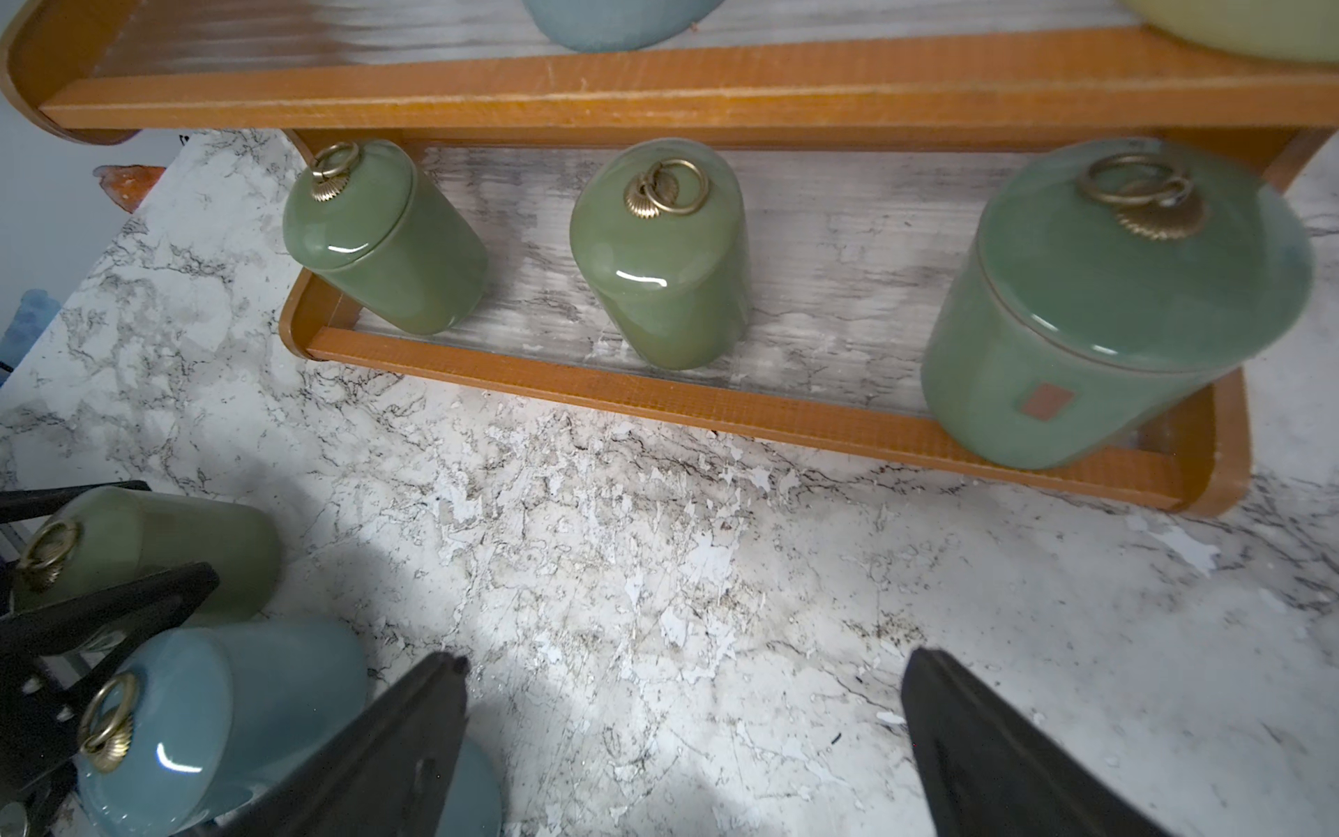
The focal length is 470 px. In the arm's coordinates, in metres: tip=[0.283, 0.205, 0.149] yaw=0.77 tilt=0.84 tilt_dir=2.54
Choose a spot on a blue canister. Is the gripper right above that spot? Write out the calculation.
Blue canister: at (225, 702)
Where the gripper would land: (736, 636)
Gap right in the image: about -0.203 m
Gap up in the image: about -0.024 m
Image right, in the arm's axes = (cos(yaw), sin(yaw)) = (cos(0.77), sin(0.77)) = (0.718, 0.696)
Image up, in the arm's axes = (-sin(yaw), cos(yaw)) = (-0.696, 0.718)
Move = gap right * image right + gap up * image up = -0.203 * (0.718, 0.696) + (-0.024) * (-0.696, 0.718) = (-0.129, -0.159) m
New position = tip + move = (0.283, 0.205) + (-0.129, -0.159) = (0.154, 0.046) m
Length of the move = sqrt((-0.129)^2 + (-0.159)^2) = 0.205 m
Lined up (within 0.02 m)? 0.205 >= 0.02, so no
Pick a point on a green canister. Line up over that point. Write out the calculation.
Green canister: at (657, 216)
Where the gripper would land: (736, 636)
Gap right in the image: about -0.016 m
Gap up in the image: about 0.143 m
Image right, in the arm's axes = (cos(yaw), sin(yaw)) = (cos(0.77), sin(0.77)) = (0.718, 0.696)
Image up, in the arm's axes = (-sin(yaw), cos(yaw)) = (-0.696, 0.718)
Move = gap right * image right + gap up * image up = -0.016 * (0.718, 0.696) + 0.143 * (-0.696, 0.718) = (-0.111, 0.092) m
New position = tip + move = (0.283, 0.205) + (-0.111, 0.092) = (0.172, 0.297) m
Length of the move = sqrt((-0.111)^2 + 0.092^2) = 0.144 m
Lined up to begin with (within 0.02 m)? 0.144 >= 0.02, so no
